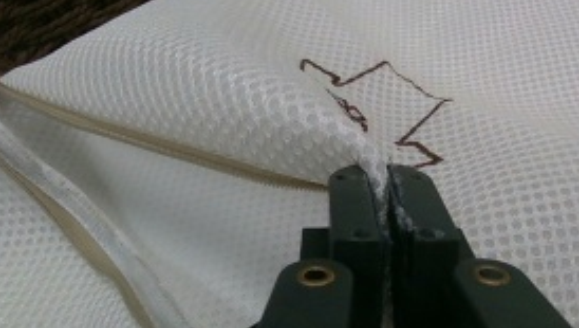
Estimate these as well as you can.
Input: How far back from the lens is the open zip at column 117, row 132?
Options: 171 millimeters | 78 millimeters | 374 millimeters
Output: 171 millimeters
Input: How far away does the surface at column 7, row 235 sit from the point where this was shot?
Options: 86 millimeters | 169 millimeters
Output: 169 millimeters
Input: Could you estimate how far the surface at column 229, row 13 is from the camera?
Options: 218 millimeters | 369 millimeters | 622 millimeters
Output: 218 millimeters
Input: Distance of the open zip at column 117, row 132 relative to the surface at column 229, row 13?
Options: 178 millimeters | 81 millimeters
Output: 81 millimeters
